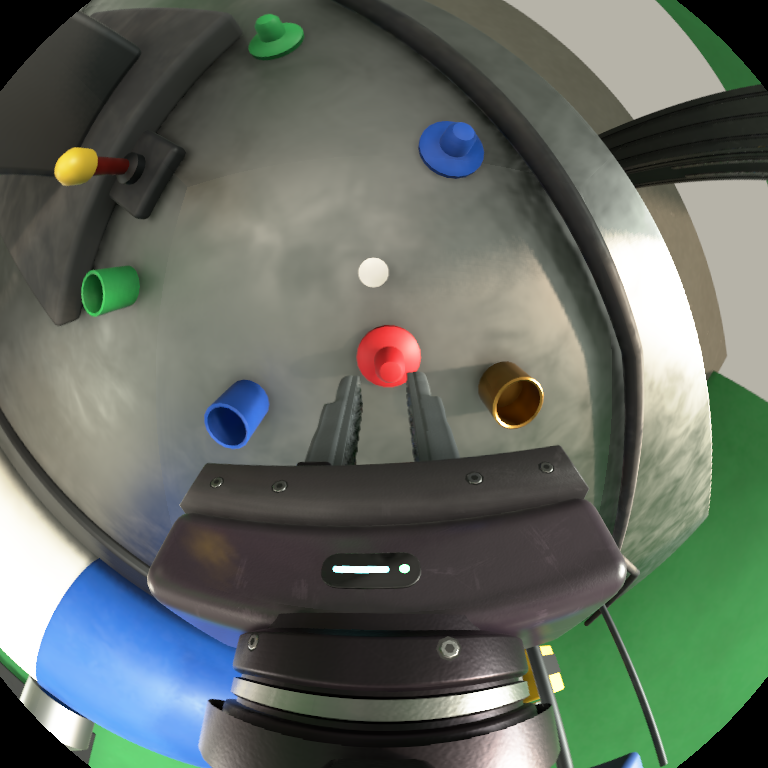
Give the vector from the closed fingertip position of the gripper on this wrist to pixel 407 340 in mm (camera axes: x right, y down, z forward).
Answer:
(17, -34, 44)

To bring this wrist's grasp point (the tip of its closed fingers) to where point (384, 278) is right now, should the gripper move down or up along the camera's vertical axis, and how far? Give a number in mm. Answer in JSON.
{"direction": "up", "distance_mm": 59}

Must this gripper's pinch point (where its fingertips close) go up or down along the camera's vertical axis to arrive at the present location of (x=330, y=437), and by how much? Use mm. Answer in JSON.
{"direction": "down", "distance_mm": 17}

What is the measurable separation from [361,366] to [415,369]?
0.134 ft

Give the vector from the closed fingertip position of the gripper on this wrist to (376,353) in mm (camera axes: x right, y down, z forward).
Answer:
(-5, -25, 42)

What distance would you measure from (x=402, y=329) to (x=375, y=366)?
3.7 cm

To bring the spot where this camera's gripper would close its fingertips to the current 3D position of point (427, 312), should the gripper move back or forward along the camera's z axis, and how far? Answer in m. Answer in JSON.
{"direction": "forward", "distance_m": 0.046}

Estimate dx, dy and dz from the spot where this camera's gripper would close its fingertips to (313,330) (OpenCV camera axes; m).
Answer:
(-0.053, -0.043, 0.049)

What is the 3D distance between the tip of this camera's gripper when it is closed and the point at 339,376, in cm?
7.4

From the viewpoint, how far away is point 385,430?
24.8 cm

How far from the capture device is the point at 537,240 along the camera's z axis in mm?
187

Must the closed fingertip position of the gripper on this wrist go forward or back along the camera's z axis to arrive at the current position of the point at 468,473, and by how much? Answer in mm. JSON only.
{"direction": "back", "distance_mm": 94}

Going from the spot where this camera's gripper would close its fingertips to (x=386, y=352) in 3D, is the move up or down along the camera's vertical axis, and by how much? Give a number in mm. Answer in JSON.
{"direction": "up", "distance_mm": 24}

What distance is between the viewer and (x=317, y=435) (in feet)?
0.364

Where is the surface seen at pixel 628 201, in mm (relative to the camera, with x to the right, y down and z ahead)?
(229, -171, 165)

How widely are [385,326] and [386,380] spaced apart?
1.67 inches

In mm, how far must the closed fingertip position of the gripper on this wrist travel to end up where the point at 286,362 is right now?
99

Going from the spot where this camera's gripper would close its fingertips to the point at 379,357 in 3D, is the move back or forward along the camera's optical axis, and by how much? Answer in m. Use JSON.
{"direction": "forward", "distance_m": 0.030}

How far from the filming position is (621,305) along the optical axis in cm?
18.1

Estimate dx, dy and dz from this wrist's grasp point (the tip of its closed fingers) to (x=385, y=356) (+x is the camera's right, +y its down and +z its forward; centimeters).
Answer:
(0.1, -2.1, 2.6)
